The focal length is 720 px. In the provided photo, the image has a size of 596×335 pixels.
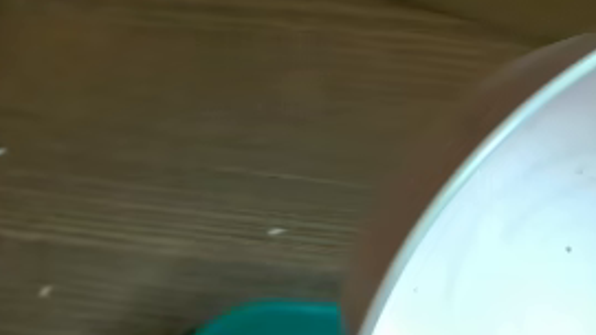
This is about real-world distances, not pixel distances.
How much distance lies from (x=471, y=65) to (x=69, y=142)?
22.2 centimetres

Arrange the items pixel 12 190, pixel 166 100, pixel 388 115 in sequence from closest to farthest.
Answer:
pixel 12 190 < pixel 166 100 < pixel 388 115

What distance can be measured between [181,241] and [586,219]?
0.206m

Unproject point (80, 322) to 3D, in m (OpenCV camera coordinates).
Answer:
(-0.084, 0.060, 0.284)

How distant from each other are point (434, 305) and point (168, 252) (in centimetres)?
19.9

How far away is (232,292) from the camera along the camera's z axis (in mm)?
307

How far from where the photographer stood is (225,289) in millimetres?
307

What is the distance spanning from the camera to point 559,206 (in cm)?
13.2

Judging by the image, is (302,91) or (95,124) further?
(302,91)

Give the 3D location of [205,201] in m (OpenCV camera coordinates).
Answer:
(-0.040, 0.015, 0.321)

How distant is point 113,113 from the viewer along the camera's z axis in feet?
1.070

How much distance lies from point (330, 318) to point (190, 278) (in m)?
0.062

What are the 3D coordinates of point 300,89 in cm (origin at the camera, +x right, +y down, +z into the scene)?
(0.2, -3.9, 36.1)

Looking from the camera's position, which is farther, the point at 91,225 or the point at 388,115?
the point at 388,115

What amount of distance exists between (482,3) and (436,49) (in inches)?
1.44

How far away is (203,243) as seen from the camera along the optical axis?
0.312 m

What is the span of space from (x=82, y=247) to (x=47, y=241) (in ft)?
0.045

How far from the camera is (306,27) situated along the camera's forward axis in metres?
0.379

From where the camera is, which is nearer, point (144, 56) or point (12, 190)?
point (12, 190)

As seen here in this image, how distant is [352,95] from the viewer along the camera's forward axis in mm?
369

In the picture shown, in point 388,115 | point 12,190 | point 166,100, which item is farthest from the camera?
point 388,115

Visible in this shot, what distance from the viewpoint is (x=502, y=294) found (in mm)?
131

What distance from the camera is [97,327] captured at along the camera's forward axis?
0.285m
